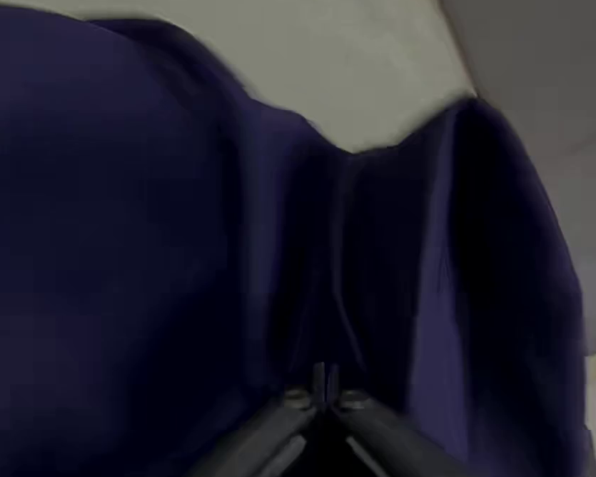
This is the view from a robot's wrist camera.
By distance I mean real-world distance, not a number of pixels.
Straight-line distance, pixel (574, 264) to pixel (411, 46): 39.1 cm.
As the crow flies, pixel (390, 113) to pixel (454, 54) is 39.6 cm.
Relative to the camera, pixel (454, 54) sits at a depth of 63.3 cm.
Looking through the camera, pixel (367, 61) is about 35.2 cm away.
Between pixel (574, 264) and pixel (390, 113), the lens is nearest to pixel (390, 113).
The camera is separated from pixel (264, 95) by 23.5 cm.
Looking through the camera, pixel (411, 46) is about 46.5 cm away.
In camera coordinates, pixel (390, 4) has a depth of 46.3 cm.
